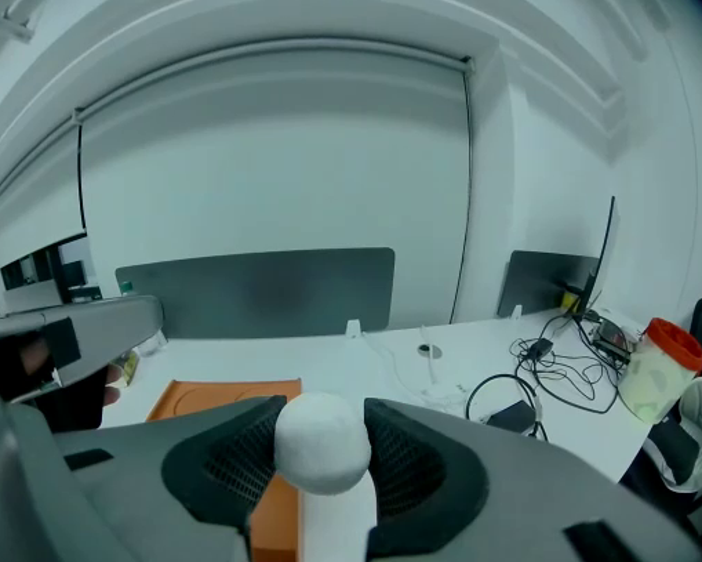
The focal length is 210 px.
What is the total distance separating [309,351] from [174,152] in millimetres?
889

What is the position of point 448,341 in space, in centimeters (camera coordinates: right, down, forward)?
(29.8, 17.8, 59.4)

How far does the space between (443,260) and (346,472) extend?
3.039 ft

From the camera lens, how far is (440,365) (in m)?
0.495

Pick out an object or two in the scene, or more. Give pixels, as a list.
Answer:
- box (226, 399)

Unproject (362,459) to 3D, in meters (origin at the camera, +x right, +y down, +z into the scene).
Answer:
(0.007, 0.076, 0.073)

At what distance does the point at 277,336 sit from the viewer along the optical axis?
0.575m

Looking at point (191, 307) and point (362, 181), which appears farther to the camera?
point (362, 181)

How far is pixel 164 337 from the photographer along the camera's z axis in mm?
501

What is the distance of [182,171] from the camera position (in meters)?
0.604

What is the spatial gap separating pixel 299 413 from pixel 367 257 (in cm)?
47.9

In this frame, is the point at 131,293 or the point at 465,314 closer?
the point at 131,293

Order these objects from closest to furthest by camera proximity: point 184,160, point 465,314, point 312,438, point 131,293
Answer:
1. point 312,438
2. point 131,293
3. point 184,160
4. point 465,314

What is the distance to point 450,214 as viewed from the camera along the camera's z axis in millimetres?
831

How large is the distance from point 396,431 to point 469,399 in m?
0.370

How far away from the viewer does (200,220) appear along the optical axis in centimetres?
66.9

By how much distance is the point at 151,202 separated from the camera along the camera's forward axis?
60.3 cm

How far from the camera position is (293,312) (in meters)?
0.556
